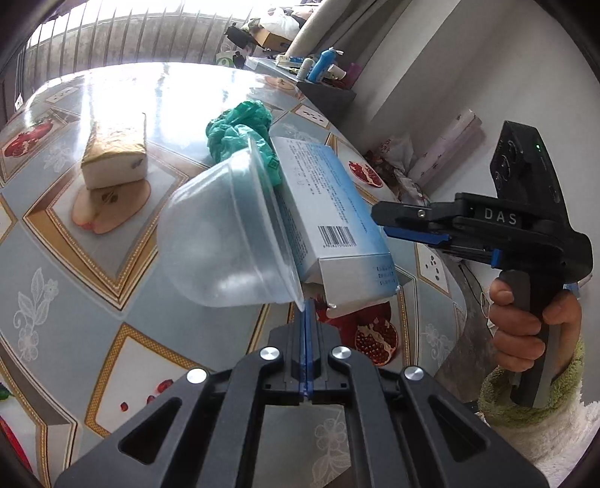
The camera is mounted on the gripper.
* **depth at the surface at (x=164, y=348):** 10 centimetres
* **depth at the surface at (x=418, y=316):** 19 centimetres
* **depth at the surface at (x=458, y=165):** 127 centimetres
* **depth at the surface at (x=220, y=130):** 15 centimetres
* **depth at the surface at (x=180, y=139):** 18 centimetres
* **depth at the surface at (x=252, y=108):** 15 centimetres
